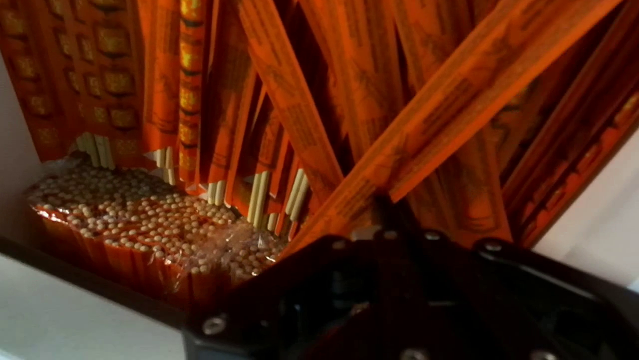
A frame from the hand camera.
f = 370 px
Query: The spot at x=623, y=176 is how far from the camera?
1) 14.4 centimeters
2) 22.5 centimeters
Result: 1
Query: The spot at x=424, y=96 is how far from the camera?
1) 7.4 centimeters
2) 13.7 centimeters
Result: 2
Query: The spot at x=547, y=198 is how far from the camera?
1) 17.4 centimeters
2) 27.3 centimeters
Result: 1
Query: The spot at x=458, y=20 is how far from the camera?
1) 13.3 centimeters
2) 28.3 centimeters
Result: 1
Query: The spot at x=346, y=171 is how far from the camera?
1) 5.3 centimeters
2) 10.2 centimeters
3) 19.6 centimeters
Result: 3
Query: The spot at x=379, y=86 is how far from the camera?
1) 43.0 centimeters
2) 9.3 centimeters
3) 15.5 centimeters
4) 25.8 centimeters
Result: 3
